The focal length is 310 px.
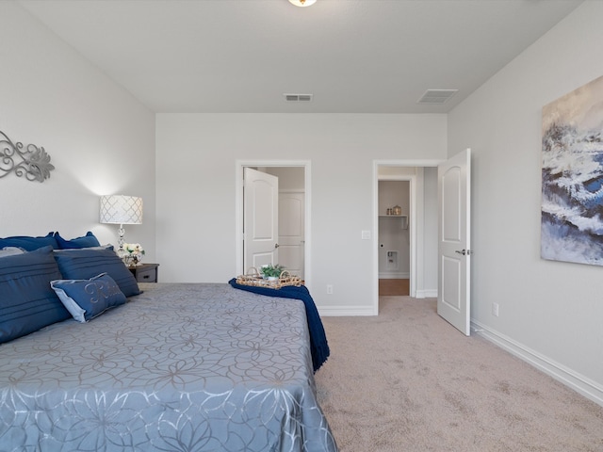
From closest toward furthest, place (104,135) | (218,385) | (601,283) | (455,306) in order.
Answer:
(218,385) < (601,283) < (104,135) < (455,306)

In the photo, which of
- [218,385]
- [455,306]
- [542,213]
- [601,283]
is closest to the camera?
[218,385]

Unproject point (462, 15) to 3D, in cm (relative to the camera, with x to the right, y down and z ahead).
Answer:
(115, -151, 225)

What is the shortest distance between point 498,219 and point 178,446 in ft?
10.7

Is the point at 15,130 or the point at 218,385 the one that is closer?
the point at 218,385

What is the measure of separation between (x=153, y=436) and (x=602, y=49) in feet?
10.4

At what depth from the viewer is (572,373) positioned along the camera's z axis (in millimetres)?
2229

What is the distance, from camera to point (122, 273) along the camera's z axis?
213 centimetres

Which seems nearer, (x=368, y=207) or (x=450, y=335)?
(x=450, y=335)

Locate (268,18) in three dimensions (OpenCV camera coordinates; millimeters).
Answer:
(-236, -1510, 2285)

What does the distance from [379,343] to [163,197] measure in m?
3.19

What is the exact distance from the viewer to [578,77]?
222cm

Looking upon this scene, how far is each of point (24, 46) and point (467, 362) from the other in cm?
414

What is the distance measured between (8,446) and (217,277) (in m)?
3.28

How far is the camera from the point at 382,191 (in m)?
7.61

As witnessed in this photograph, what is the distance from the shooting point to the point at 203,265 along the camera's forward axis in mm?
4164

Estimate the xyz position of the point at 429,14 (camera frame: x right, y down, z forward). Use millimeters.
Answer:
(911, -1510, 2244)

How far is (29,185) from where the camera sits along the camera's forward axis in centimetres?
223

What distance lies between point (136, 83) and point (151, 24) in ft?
3.71

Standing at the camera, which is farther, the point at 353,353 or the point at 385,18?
the point at 353,353

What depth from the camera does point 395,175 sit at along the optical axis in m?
5.54

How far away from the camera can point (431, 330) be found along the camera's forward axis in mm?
3496

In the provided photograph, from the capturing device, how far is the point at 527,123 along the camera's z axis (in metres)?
2.73
